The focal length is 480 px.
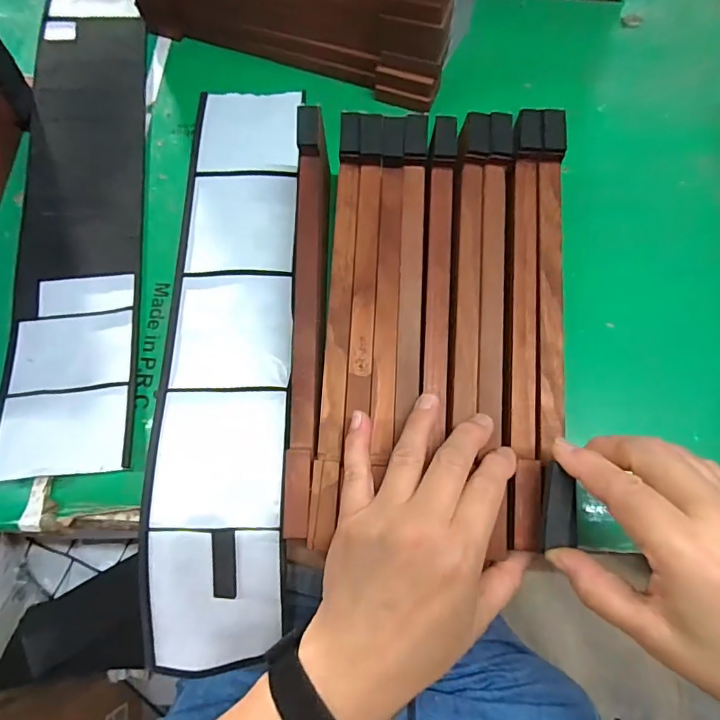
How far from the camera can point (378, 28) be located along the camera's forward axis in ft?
1.334

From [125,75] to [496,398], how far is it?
45.9cm

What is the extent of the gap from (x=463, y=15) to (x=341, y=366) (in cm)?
38.6

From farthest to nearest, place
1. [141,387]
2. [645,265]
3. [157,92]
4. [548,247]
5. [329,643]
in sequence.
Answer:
[157,92], [645,265], [141,387], [548,247], [329,643]

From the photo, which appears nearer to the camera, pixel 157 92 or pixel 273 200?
pixel 273 200

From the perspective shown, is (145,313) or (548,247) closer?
(548,247)

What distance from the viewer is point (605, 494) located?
0.236m

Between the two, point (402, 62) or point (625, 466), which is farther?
point (402, 62)

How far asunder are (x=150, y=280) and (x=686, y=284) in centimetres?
43.7

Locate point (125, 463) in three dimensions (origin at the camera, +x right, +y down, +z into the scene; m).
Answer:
(-0.165, 0.072, 0.337)

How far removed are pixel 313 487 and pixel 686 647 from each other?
192 millimetres

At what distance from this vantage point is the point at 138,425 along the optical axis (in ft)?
1.174

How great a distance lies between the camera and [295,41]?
447 mm

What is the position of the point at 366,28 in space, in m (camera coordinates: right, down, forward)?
(0.005, -0.284, 0.411)

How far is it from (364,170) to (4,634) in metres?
1.081

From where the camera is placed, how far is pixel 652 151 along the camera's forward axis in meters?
0.435

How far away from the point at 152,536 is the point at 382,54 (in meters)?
0.432

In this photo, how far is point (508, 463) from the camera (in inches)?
11.03

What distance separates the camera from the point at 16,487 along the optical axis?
0.343m

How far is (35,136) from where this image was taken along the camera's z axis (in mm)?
427

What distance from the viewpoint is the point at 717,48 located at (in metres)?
0.467

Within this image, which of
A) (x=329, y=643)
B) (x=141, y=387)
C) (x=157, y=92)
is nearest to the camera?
(x=329, y=643)

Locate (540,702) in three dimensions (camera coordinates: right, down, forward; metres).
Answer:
(0.143, 0.272, 0.381)
